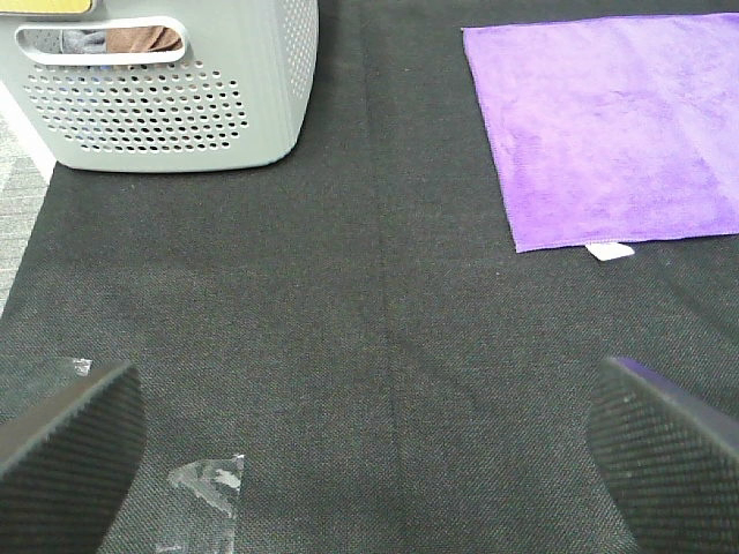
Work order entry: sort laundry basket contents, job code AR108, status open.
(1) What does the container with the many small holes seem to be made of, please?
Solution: It seems to be made of plastic.
(2) closer one? the spot at pixel (577, 109) / the spot at pixel (464, 37)
Reply in plain English.
Solution: The spot at pixel (577, 109), by the look of it.
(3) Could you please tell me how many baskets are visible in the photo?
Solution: There is one basket visible.
(4) What depth does the camera see the tag at (607, 251) at (inches)? Reply in plain English.
Solution: 14.2 in or so.
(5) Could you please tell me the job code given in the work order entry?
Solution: The job code is AR108.
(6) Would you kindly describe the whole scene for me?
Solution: A dark woven cloth covers the work surface, with a light grey perforated basket holding some fabric at the upper left and a purple cloth lying flat at the upper right. Pieces of clear tape are stuck to the dark cloth at the lower left, and two dark ridged gripper fingers show at the lower left and right edges.
(7) The spot at pixel (195, 450) — depth (inches)? Reply in plain English.
Solution: Around 11.4 in.
